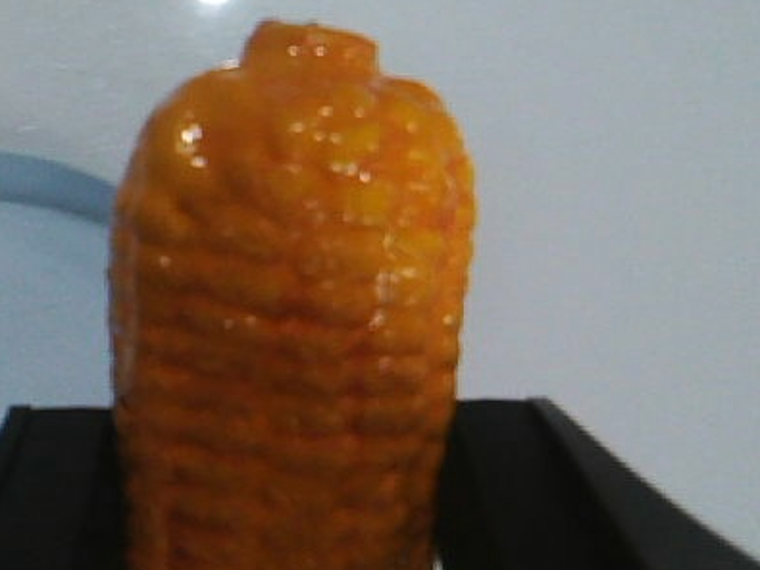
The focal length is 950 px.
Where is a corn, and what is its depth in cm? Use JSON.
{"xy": [295, 220], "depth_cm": 9.2}
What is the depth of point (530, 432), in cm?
10.6
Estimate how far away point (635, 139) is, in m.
0.294
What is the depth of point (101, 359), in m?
0.268
